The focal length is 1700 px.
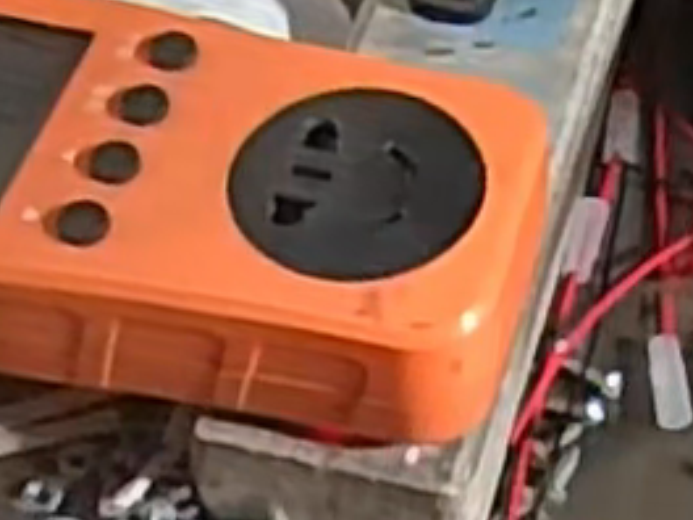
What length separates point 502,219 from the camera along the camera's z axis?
0.908 feet

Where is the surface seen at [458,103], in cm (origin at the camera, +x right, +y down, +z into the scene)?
(1.9, -2.7, 29.0)

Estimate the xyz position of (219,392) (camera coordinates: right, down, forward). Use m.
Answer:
(-0.021, 0.022, 0.284)

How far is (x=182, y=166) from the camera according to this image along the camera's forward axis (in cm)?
28.7

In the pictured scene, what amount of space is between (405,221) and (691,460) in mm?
88

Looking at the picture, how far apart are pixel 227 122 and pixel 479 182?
45mm

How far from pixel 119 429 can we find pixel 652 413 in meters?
0.103

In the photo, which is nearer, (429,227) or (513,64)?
(429,227)

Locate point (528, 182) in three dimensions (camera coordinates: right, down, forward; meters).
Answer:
(0.030, -0.013, 0.283)

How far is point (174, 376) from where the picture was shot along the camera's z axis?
285mm

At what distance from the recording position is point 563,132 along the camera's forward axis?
0.334m

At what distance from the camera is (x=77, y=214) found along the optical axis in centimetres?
27.9

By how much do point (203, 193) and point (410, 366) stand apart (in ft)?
0.154

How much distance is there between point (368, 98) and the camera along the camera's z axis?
11.59 inches

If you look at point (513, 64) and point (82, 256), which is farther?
point (513, 64)

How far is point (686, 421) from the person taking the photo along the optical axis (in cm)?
33.0

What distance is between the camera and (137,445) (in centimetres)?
32.5

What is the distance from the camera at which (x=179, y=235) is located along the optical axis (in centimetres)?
27.7

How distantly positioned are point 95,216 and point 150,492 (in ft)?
0.206

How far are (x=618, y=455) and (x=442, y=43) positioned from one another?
9.2 cm
